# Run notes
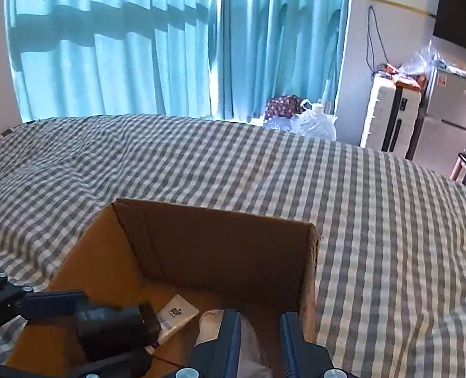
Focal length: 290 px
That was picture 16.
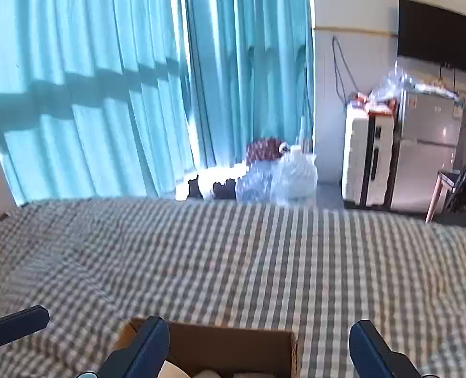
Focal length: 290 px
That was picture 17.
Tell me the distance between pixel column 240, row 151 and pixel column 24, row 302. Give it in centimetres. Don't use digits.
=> two hundred fourteen centimetres
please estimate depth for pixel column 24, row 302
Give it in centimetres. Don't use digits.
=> thirty-eight centimetres
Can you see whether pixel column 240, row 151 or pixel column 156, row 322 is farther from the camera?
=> pixel column 240, row 151
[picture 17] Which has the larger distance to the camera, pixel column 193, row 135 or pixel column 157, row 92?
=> pixel column 193, row 135
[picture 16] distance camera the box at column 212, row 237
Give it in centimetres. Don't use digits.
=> twenty-four centimetres
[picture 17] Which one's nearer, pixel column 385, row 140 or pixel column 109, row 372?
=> pixel column 109, row 372
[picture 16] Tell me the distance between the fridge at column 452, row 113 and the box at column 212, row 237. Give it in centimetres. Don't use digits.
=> one hundred seventy-five centimetres
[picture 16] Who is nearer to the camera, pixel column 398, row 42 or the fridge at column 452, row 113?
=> the fridge at column 452, row 113
